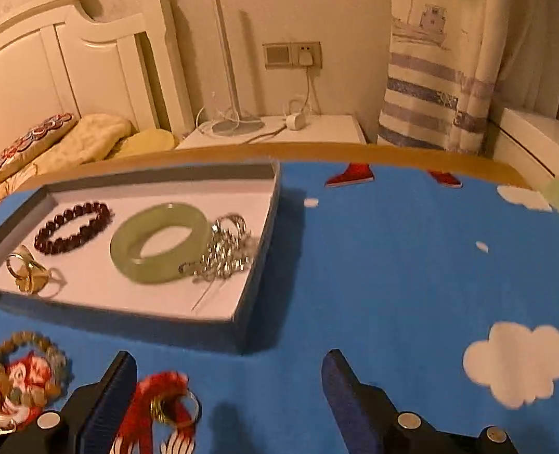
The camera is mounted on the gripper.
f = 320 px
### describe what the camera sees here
An open box with a white interior holds a green bangle, a dark beaded bracelet and some silvery jewelry on a blue surface with white cloud shapes, with more jewelry in front of it, dark rounded gripper tips at the bottom edge, and a wall socket and striped curtain behind.

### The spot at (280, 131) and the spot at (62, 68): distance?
86.6 cm

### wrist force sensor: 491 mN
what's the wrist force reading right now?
491 mN

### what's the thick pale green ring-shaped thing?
It looks like a bangle, possibly jade or a similar stone.

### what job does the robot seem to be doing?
It seems to be sorting or picking up jewelry around an open box.

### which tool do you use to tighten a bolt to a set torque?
a torque wrench

